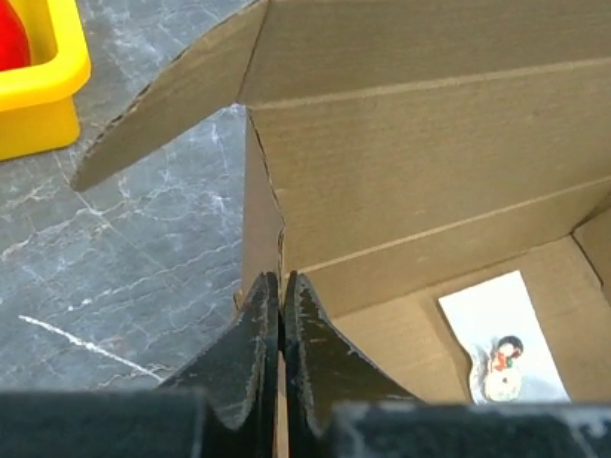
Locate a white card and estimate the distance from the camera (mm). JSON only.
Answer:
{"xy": [500, 351], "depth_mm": 255}

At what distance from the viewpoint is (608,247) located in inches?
10.79

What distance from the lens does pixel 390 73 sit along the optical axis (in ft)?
0.402

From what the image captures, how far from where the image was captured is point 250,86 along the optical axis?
4.35 inches

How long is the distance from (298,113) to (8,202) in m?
0.202

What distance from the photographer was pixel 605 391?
261 mm

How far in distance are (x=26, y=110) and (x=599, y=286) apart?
0.279 m

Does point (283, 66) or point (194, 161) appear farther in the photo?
point (194, 161)

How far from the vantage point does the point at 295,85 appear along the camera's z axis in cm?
11.6

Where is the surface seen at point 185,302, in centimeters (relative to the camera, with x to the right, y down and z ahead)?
(-5.3, 3.3, 25.9)

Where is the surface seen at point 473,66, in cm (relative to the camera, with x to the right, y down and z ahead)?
(3.7, -3.6, 12.9)

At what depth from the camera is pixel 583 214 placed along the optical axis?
0.268 m

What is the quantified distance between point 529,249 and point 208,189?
15.9 cm

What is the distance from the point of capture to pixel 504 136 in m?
0.167

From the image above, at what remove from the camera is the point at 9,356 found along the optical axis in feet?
0.781

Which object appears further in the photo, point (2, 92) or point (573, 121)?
point (2, 92)

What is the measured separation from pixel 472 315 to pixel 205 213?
13.2 cm

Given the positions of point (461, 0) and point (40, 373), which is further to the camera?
point (40, 373)
